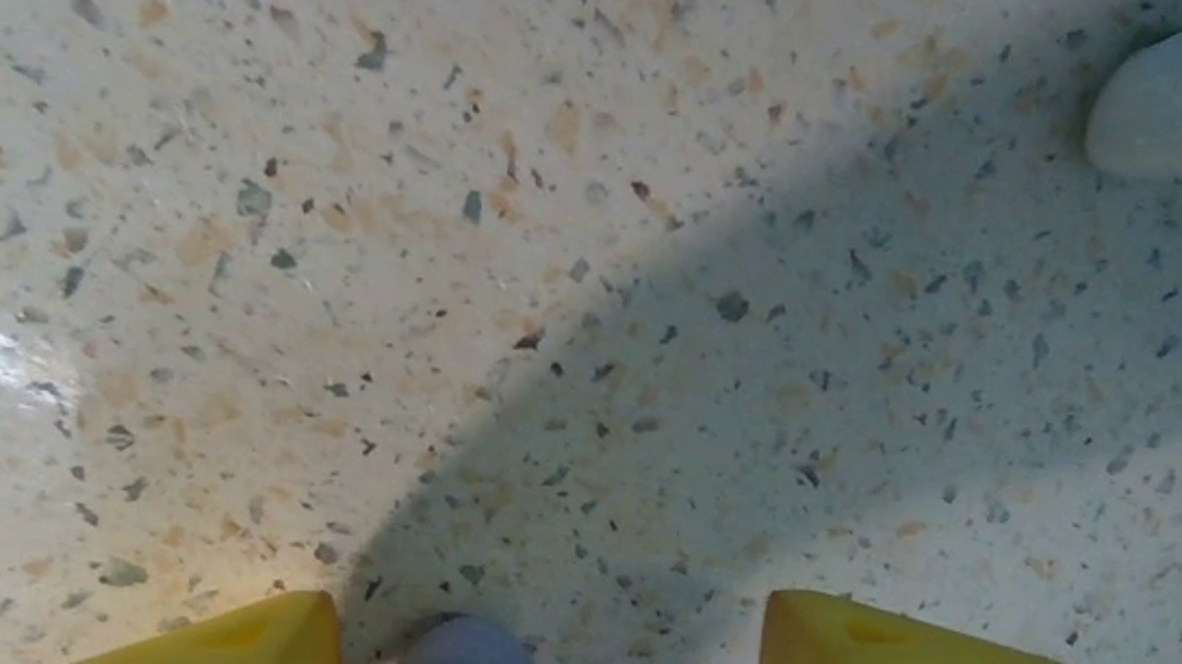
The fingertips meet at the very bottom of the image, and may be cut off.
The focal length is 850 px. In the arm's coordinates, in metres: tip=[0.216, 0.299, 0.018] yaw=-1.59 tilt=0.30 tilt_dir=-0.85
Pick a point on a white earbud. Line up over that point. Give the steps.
White earbud: pixel (1159, 118)
Where the gripper would land: (538, 604)
Gap right in the picture ≈ 0.064 m
Gap up in the picture ≈ 0.054 m
Picture right, in the arm's axes = (cos(yaw), sin(yaw)) = (cos(-1.59), sin(-1.59)) = (-0.019, -1.000)
Picture up, in the arm's axes = (-sin(yaw), cos(yaw)) = (1.000, -0.019)
Move = gap right × picture right + gap up × picture up = 0.064 × (-0.019, -1.000) + 0.054 × (1.000, -0.019) = (0.053, -0.065) m
Target = tip + move = (0.216, 0.299) + (0.053, -0.065) = (0.269, 0.234) m
Distance to move = √(0.053² + (-0.065)²) = 0.084 m
Already lined up (within 0.02 m)? 0.084 ≥ 0.02, so no
